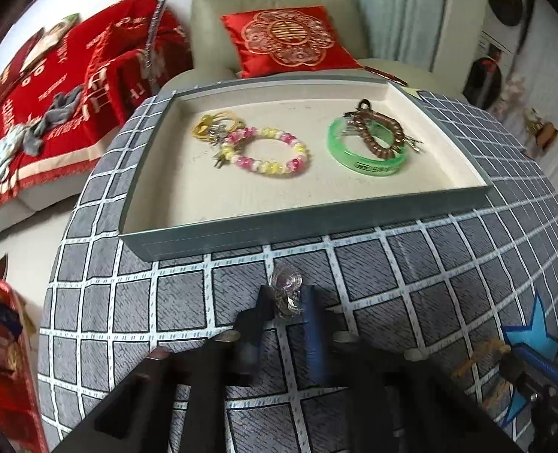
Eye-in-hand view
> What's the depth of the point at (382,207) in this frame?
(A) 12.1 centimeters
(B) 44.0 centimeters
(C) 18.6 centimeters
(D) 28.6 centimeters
A
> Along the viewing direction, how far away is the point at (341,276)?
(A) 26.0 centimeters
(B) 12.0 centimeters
B
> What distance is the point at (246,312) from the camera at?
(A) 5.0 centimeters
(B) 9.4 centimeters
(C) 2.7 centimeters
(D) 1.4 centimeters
B
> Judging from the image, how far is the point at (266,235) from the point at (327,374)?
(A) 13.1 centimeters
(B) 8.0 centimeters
B
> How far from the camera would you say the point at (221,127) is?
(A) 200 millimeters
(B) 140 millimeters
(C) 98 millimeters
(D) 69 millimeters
A
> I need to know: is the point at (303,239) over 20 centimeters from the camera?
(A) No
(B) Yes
A
